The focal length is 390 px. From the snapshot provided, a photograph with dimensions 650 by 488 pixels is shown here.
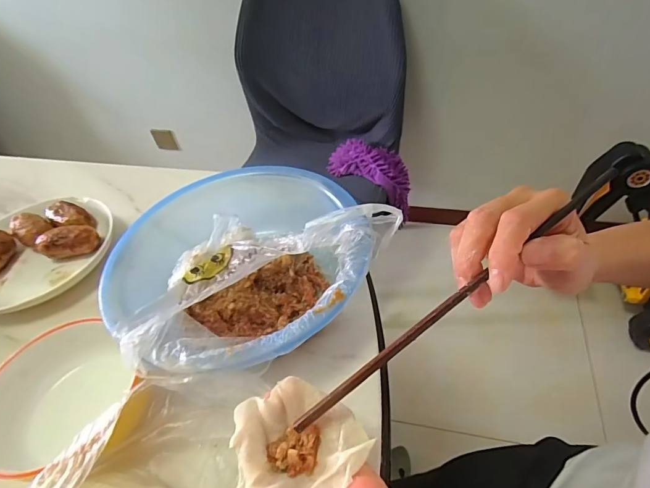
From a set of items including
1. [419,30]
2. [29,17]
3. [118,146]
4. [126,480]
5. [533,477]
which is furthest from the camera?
[118,146]

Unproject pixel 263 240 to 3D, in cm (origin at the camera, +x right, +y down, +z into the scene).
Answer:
(-6.3, -0.4, 42.1)

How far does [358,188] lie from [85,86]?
108.6cm

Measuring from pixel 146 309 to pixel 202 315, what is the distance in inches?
1.87

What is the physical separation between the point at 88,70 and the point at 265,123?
0.690 m

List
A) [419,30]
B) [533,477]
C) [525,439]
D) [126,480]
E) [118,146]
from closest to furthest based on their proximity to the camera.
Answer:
[126,480] < [533,477] < [525,439] < [419,30] < [118,146]

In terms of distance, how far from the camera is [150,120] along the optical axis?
1546 millimetres

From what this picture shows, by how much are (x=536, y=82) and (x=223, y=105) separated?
46.76 inches

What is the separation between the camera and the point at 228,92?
61.10 inches

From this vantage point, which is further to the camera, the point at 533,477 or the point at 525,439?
the point at 525,439

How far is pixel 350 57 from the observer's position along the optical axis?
3.345ft

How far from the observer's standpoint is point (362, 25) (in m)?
0.973

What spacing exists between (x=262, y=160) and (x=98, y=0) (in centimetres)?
68.6

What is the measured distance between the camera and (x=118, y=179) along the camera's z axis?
2.053ft

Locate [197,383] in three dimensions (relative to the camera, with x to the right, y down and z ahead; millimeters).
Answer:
(-98, 110, 319)

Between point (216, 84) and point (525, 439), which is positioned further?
point (216, 84)

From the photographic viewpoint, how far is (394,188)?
3.458 feet

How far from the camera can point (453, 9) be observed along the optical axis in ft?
3.495

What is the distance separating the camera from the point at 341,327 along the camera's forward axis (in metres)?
0.394

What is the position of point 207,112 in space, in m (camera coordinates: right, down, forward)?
(-0.454, -0.518, 1.587)

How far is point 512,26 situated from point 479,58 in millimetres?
155

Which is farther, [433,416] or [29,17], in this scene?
[29,17]

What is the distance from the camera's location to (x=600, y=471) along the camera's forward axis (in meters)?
0.377
